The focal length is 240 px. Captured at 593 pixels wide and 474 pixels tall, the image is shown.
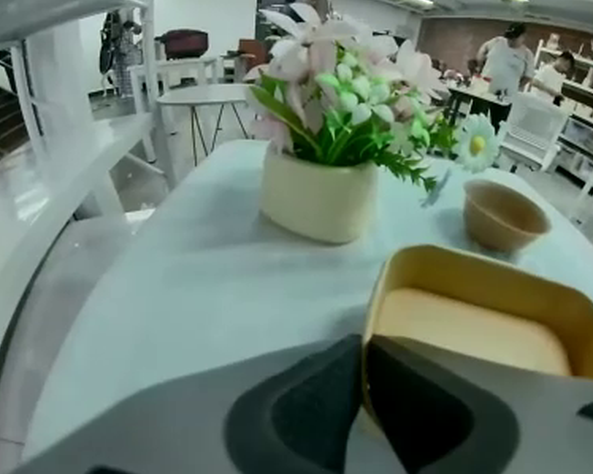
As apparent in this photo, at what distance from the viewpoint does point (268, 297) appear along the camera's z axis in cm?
18.3

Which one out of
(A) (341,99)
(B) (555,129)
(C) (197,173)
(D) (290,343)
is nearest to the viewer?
(A) (341,99)

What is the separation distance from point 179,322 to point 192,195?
6.44 inches

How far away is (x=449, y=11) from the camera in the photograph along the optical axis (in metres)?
3.29

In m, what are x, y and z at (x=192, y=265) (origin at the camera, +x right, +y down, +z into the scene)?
(-0.089, 0.025, 0.206)

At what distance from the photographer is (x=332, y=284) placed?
190 millimetres

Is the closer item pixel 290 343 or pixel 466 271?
pixel 466 271

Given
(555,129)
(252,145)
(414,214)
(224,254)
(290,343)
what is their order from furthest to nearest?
1. (555,129)
2. (252,145)
3. (414,214)
4. (224,254)
5. (290,343)

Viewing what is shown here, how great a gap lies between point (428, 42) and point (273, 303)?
6897 millimetres

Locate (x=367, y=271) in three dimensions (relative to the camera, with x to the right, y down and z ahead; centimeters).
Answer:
(6.0, 3.1, 19.9)

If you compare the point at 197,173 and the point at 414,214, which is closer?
the point at 414,214

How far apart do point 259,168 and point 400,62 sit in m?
0.23

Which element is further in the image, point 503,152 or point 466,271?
point 503,152

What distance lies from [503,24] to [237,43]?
17.310 ft

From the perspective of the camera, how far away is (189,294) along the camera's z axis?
0.605 feet

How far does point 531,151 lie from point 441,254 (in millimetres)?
2154

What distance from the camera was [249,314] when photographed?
6.76 inches

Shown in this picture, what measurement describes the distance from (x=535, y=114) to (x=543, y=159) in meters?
0.36

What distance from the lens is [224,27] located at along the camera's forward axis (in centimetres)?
315.7

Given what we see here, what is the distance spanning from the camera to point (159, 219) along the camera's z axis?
0.819 feet

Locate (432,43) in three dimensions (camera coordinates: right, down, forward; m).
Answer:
(3.011, -4.746, 4.056)

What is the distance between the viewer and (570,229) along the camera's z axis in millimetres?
229

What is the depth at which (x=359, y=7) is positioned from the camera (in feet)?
11.66
